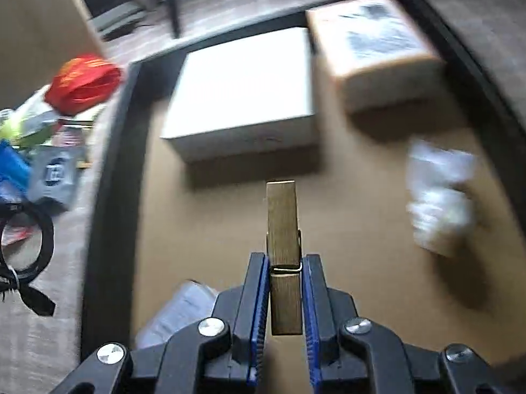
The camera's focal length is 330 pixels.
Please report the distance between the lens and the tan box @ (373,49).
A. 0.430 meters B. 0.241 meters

B

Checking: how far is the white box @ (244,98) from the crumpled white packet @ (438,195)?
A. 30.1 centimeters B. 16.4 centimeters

B

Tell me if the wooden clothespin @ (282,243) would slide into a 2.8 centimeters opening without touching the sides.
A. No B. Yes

B

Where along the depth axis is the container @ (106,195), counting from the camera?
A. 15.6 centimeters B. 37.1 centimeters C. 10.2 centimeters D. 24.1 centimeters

D

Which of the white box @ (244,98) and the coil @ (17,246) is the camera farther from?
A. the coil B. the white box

A

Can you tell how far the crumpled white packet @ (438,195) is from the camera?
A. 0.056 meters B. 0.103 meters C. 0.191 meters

C

